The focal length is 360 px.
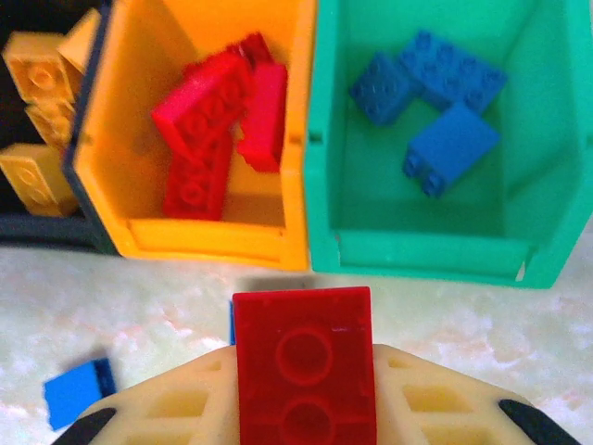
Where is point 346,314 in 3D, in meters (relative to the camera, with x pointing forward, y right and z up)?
(0.076, 0.010, -0.019)

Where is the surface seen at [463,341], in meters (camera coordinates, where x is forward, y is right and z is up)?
(0.205, 0.094, -0.068)

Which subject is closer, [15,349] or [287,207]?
[287,207]

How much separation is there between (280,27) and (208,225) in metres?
0.15

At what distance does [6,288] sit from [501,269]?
341 mm

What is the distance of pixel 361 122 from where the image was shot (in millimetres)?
243

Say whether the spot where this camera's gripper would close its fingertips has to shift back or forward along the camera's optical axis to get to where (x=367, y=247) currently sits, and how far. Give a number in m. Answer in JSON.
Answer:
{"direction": "forward", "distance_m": 0.092}

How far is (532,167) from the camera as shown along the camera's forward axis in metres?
0.18

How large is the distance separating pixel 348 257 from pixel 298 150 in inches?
2.46

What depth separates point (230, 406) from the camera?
6.6 cm

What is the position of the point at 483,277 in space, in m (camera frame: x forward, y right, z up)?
(0.180, 0.092, -0.027)

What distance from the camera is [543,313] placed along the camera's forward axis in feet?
0.66

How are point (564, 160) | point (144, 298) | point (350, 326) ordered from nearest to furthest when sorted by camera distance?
point (350, 326)
point (564, 160)
point (144, 298)

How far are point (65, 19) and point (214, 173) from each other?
0.16 metres

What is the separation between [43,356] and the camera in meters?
0.26

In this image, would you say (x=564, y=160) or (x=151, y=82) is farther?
(x=151, y=82)

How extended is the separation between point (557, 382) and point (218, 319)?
19.9cm

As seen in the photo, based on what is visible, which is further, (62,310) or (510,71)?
(62,310)

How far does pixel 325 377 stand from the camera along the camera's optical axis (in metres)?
0.07

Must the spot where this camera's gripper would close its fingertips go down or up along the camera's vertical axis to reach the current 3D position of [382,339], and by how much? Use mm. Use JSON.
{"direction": "down", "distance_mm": 33}

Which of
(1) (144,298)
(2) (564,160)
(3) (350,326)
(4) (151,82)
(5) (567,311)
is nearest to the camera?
(3) (350,326)

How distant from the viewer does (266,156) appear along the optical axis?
0.727ft

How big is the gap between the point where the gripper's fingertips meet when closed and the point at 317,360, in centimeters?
2.0

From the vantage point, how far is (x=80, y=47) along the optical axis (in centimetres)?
23.6

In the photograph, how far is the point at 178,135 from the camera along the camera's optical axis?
0.21m

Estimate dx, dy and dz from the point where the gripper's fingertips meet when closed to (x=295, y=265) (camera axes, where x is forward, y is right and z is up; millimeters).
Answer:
(107, -4, 13)

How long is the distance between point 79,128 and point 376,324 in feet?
0.66
